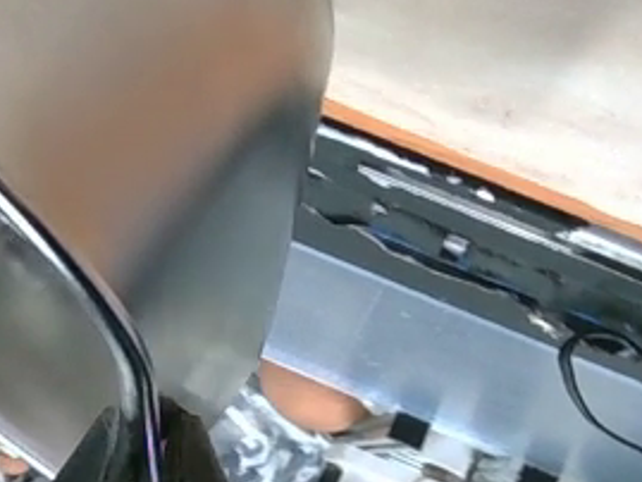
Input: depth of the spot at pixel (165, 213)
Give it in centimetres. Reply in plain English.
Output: Looking through the camera, the spot at pixel (165, 213) is about 12.2cm away.
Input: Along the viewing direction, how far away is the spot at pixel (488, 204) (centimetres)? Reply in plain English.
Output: From the lens, the spot at pixel (488, 204) is about 27.5cm away.
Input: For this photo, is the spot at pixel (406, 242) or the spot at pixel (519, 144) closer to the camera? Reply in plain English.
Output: The spot at pixel (406, 242) and the spot at pixel (519, 144) differ in depth, and the closer of them is the spot at pixel (519, 144).
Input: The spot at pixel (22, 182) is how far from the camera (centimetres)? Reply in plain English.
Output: The image puts the spot at pixel (22, 182) at a depth of 10.3cm.
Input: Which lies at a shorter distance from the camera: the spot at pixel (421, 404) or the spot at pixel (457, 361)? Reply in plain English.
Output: Of the spot at pixel (421, 404) and the spot at pixel (457, 361), the one in front from the camera's view is the spot at pixel (457, 361).
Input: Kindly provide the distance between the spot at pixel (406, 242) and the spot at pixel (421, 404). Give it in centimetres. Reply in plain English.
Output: As the crow flies, the spot at pixel (406, 242) to the spot at pixel (421, 404) is 38.9cm.
